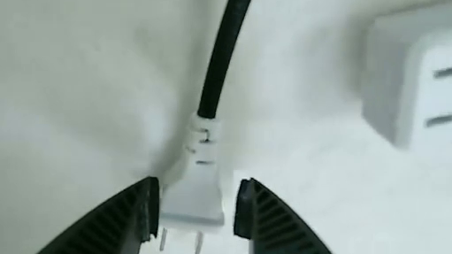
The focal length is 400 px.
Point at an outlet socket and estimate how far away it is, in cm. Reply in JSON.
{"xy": [416, 75], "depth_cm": 9.0}
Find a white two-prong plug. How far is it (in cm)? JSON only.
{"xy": [193, 185], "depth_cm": 12.3}
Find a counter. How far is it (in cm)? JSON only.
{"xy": [10, 61], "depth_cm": 11.3}
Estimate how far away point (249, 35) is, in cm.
10.9
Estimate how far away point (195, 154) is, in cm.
11.7
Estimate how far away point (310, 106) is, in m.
0.120
